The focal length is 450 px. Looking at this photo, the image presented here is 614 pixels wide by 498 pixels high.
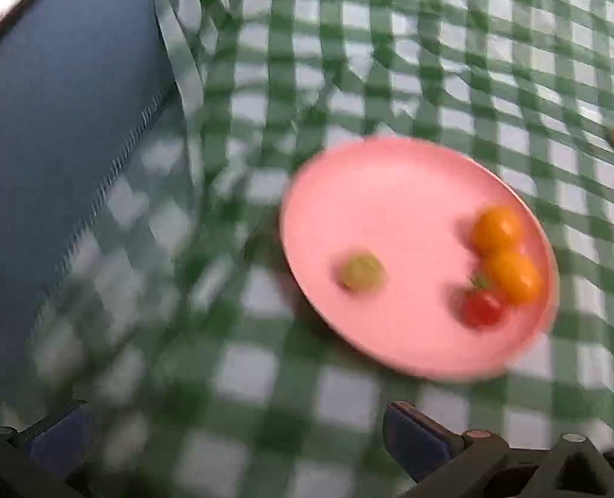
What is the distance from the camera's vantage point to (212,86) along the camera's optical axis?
1.301ft

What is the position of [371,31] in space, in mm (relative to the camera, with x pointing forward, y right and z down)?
(476, 83, -257)

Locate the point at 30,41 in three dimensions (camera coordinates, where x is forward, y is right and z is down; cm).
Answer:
(21.0, -16.1, -13.4)

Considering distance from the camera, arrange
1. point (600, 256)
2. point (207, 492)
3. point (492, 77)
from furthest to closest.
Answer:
point (492, 77)
point (600, 256)
point (207, 492)

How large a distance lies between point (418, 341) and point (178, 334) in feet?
0.474

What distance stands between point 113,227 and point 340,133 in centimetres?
20.8

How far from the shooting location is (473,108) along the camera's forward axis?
420 millimetres

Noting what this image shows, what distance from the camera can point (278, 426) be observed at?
226 mm

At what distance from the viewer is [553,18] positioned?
453mm

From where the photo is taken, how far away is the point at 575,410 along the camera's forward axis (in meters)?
0.240

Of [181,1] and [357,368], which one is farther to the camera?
[181,1]

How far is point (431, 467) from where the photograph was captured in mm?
101

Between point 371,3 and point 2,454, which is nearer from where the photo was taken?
point 2,454

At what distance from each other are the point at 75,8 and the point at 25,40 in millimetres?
56

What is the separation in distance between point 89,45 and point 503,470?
1.012ft

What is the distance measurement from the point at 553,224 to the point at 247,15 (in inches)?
14.82

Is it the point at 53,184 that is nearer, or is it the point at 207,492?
the point at 207,492

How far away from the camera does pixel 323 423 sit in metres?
0.230

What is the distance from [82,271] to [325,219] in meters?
0.163

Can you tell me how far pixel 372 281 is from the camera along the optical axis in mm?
274

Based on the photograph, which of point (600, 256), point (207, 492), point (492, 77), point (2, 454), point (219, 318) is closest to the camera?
point (2, 454)

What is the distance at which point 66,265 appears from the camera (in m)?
0.237

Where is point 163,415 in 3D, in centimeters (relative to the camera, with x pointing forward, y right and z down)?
(21.8, -7.7, 9.0)
